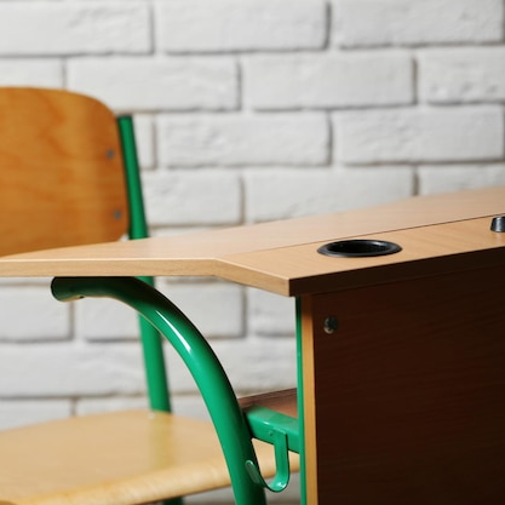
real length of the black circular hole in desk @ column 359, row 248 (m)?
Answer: 0.07
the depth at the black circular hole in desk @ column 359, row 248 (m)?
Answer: 1.62
